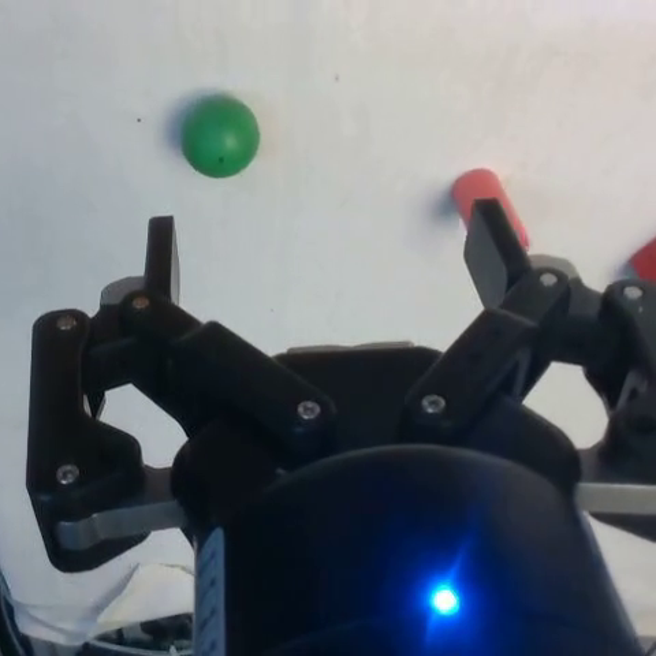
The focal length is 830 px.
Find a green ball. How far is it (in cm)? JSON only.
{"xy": [220, 129], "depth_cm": 44.3}
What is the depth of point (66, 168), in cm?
49.8
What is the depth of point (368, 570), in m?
0.105
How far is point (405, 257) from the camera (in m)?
0.557
